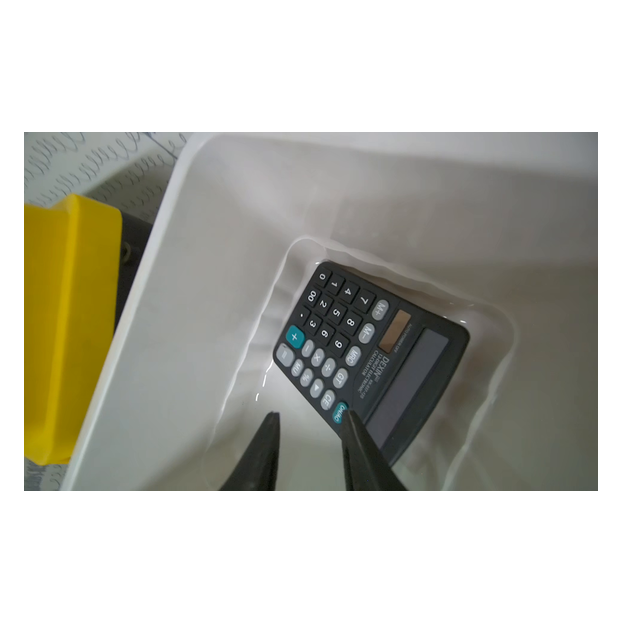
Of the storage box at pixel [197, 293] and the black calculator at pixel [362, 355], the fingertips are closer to the black calculator.
